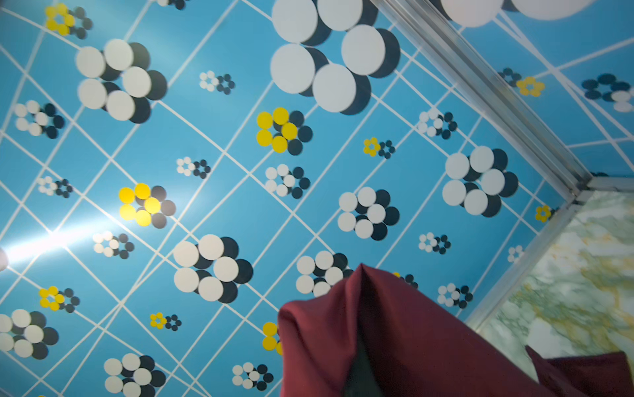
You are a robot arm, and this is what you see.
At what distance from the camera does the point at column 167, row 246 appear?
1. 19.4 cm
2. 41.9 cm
2
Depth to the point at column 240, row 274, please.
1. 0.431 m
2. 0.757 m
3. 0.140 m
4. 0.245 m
1
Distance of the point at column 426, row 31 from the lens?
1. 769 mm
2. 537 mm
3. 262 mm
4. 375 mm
4
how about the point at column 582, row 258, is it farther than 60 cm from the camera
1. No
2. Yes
1
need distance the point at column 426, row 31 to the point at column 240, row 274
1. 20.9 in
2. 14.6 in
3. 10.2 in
1
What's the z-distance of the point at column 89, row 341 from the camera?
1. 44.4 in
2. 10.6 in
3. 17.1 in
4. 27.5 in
3
